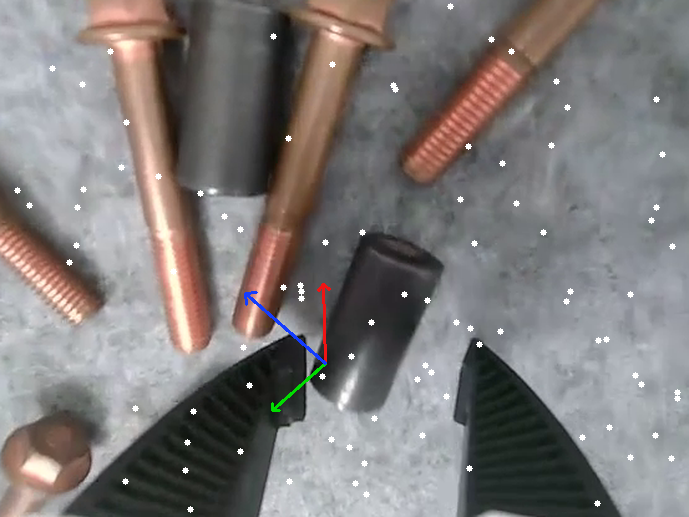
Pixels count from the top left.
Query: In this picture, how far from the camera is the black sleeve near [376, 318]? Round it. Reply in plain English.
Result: Roughly 0.11 m.
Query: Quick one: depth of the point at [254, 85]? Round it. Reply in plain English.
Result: It's 0.10 m away.
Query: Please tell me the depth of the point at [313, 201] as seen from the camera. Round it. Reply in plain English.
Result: The camera is 0.12 m from the point at [313, 201].
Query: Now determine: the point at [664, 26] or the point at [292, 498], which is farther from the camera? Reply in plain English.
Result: The point at [292, 498] is further away.
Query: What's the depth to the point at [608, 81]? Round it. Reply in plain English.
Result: Roughly 0.11 m.
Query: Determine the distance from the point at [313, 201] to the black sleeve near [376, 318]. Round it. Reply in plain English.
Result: Best guess: 0.03 m.
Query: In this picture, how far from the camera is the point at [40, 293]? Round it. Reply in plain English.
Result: Approximately 0.13 m.
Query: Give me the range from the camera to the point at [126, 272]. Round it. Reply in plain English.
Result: Estimated at 0.13 m.
